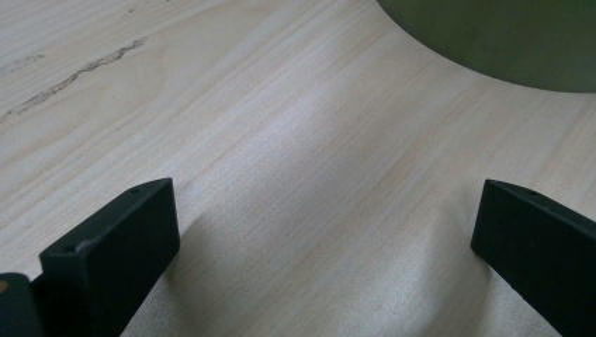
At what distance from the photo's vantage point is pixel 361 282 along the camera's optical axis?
0.302ft

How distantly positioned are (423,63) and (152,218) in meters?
0.122

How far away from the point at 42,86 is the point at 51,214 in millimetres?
60

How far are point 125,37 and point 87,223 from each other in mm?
112

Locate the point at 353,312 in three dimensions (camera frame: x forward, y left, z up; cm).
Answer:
(8.9, -1.6, -4.2)

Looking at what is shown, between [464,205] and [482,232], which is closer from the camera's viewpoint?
[482,232]

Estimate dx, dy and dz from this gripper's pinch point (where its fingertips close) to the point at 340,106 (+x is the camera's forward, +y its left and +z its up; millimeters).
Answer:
(8, -7, 32)

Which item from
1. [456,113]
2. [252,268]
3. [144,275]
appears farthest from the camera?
[456,113]

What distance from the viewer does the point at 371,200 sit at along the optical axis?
104 mm

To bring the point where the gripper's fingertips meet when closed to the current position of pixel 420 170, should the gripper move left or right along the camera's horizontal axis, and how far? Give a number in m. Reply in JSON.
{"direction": "right", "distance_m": 0.034}

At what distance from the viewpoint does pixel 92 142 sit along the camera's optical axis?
0.114 m

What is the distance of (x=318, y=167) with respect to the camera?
109mm

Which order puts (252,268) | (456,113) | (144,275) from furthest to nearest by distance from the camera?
(456,113) > (252,268) > (144,275)

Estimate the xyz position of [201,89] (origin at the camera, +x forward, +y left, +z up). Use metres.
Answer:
(0.125, 0.040, 0.033)

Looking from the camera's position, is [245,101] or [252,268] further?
[245,101]

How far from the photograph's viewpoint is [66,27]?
0.142 m

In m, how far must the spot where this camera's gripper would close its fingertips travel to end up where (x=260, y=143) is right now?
0.029

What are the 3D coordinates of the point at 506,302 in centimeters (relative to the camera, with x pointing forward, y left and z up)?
(9.0, -6.2, -4.0)

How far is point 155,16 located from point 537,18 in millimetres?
158

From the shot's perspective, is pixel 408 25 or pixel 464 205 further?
pixel 408 25

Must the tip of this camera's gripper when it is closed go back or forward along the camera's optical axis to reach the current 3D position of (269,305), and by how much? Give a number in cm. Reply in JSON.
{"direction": "back", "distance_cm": 2.4}

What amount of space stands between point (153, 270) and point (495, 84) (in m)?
0.142

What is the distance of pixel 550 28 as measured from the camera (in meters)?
0.104

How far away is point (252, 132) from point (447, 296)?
8.5 centimetres

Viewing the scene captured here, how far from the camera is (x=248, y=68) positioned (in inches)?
5.15

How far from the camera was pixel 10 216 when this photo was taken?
101 millimetres

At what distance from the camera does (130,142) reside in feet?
0.374
